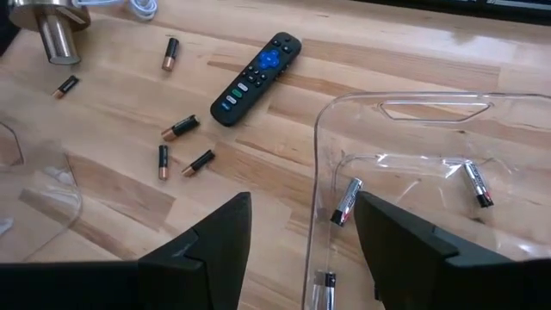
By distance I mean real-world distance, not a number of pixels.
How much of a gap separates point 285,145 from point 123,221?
8.62 inches

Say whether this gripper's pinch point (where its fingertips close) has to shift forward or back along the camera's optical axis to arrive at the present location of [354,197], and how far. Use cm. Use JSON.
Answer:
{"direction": "forward", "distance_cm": 17.8}

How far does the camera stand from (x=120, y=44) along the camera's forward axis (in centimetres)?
43.6

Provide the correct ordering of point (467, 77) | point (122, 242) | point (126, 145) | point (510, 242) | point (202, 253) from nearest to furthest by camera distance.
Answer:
point (202, 253) → point (510, 242) → point (467, 77) → point (122, 242) → point (126, 145)

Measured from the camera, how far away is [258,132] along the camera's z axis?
33.9cm

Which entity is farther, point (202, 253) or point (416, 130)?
point (416, 130)

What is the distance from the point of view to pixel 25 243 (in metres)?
0.360

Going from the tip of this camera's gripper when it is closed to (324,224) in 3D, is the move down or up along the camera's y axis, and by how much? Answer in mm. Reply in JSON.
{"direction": "down", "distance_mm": 53}

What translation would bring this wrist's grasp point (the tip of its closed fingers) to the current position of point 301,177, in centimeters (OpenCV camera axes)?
(1.3, 0.6, 20.1)

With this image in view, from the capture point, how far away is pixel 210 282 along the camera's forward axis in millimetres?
61

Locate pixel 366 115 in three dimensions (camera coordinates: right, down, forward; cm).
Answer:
(9.7, -4.5, 31.6)

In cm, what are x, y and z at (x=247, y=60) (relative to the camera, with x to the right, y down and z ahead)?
(-4.4, -12.7, 37.5)

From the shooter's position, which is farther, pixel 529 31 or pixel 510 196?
pixel 529 31

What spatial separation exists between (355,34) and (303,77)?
0.086 m

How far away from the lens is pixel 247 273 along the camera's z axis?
291 millimetres

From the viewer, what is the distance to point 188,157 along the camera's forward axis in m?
0.348

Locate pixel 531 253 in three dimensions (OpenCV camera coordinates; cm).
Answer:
(22.2, 8.7, 24.5)

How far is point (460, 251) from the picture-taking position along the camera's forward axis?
0.204 feet

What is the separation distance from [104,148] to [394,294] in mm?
409

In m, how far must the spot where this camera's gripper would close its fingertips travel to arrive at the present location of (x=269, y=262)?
0.204

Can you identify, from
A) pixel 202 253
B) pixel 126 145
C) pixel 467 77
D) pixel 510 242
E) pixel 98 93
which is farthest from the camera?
pixel 98 93

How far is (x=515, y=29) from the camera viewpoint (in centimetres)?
31.1

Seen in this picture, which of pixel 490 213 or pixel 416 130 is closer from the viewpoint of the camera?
pixel 490 213

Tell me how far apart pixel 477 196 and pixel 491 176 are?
30mm

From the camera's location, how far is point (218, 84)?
1.224 ft

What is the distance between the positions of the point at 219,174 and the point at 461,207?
0.256 metres

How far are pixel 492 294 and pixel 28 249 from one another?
1.584ft
